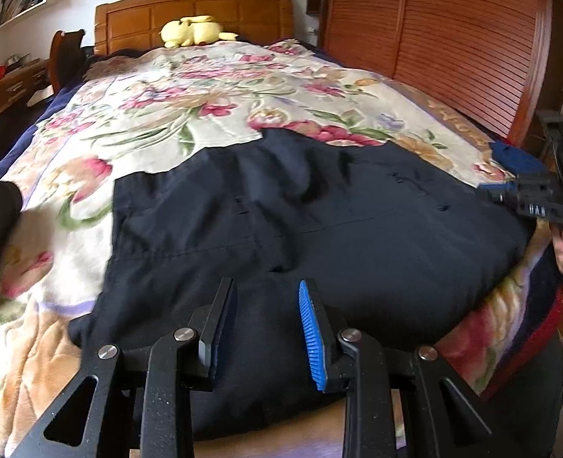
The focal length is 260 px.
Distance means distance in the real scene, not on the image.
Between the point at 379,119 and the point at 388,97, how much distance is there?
0.558 feet

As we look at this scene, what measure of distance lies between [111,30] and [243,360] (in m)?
1.926

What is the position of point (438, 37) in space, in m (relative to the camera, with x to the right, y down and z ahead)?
(0.627, -0.730, 0.649)

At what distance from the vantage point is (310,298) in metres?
0.099

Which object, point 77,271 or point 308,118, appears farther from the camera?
point 308,118

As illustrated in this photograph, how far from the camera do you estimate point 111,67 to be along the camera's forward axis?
37.34 inches

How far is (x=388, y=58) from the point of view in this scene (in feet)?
3.096

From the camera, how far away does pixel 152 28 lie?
3.675 feet

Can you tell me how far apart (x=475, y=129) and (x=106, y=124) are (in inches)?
38.58

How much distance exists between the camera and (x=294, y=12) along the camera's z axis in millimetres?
1413

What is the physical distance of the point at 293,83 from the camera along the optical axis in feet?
2.296

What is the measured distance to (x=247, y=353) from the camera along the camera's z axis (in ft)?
0.440

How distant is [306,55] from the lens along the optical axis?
124.1 centimetres

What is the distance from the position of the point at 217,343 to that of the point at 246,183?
20.0 centimetres

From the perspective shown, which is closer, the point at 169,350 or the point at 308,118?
the point at 169,350

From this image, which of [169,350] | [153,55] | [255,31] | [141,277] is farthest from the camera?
[255,31]

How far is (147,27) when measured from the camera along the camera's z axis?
1.100 meters

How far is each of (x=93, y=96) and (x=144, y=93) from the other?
275mm

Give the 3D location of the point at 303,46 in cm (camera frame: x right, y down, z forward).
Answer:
(14.9, -113.0, 131.1)

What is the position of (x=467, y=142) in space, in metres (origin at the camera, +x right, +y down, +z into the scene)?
(0.490, -0.220, 0.514)

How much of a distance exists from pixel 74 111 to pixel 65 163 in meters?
0.434

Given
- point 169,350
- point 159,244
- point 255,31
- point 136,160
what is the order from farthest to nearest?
point 255,31 > point 136,160 > point 159,244 > point 169,350

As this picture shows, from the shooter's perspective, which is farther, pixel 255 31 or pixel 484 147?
pixel 255 31
